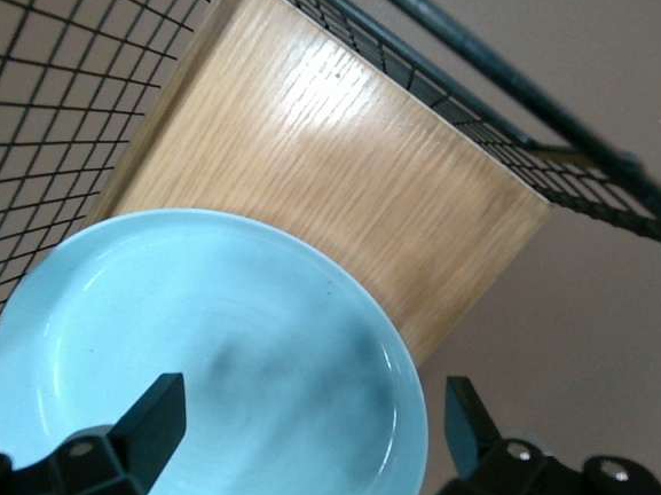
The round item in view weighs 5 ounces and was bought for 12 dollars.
Could you work out how far sideways the hand needs to shift to line up with the plate near (209, 328)?
4.6 centimeters left.
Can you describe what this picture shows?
A shiny light blue plate sits in front of a piece of light wood, with black wire mesh behind it and two black gripper fingers at the bottom edge.
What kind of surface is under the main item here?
Light, glossy wood with visible grain
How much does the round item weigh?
5 ounces
